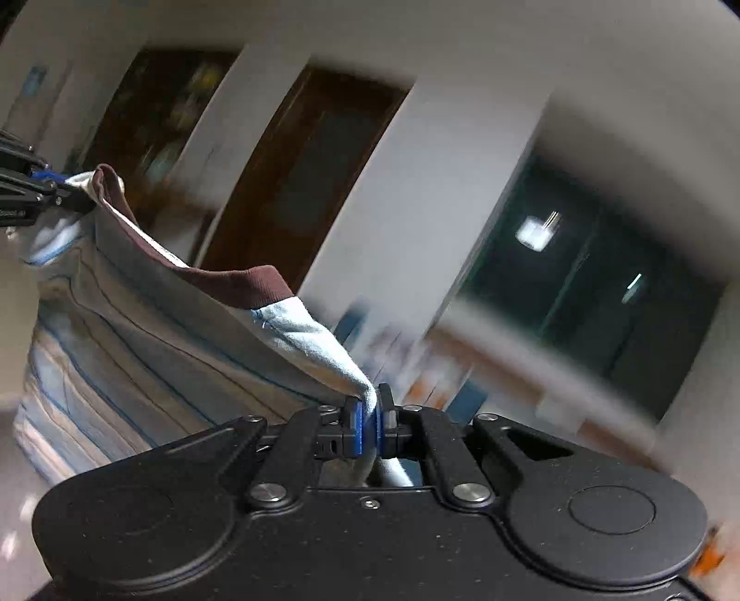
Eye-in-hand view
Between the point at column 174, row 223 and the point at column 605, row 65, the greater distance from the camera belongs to the point at column 174, row 223.
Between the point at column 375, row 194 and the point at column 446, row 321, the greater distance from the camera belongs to the point at column 446, row 321.
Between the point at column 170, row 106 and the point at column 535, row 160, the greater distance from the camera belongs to the point at column 170, row 106.
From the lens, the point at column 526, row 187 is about 2.30 meters away.
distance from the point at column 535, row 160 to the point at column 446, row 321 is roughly 1.43 meters
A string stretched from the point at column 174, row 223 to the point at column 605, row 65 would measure 3.43 meters.
